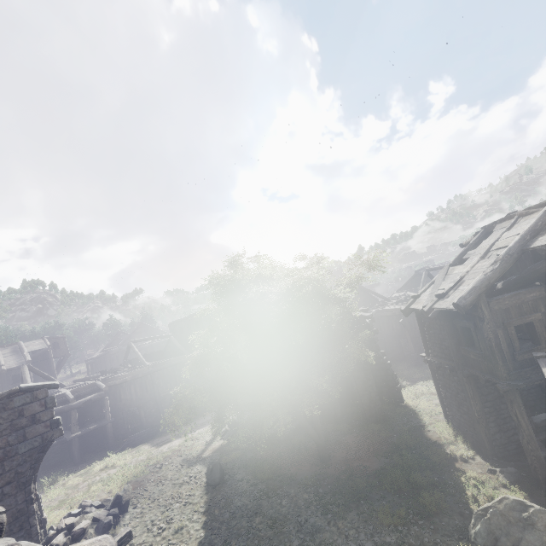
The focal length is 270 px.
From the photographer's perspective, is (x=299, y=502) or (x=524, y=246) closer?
(x=524, y=246)

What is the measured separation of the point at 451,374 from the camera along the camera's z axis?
12984 mm

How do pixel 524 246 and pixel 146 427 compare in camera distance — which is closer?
pixel 524 246

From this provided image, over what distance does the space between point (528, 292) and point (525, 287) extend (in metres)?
1.20

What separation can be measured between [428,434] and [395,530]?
21.9ft

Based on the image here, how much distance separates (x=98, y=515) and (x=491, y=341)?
17.9 m

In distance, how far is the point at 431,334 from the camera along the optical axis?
14117 mm

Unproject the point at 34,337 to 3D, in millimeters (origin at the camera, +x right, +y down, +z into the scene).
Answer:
(-54262, 14658, 62125)

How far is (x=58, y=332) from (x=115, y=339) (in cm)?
1193

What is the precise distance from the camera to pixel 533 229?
10.3 metres

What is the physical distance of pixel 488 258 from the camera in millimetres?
11977

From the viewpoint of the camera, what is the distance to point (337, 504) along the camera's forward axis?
10.7m

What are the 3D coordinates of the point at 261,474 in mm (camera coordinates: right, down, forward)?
(-574, 10064, 13617)

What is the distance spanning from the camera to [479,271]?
453 inches

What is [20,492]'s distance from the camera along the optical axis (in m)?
10.0

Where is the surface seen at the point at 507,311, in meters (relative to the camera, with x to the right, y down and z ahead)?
(8.67, 1.44, 10.10)

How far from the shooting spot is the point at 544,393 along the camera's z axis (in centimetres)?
1404

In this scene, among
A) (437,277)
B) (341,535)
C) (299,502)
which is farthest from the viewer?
(437,277)

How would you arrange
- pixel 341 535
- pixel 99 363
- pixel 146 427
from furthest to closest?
pixel 99 363 → pixel 146 427 → pixel 341 535

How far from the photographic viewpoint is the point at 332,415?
18969 mm

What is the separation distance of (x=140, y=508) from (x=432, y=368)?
16.2 meters

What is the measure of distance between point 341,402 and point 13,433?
19634mm

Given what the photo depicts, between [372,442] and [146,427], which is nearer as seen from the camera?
[372,442]
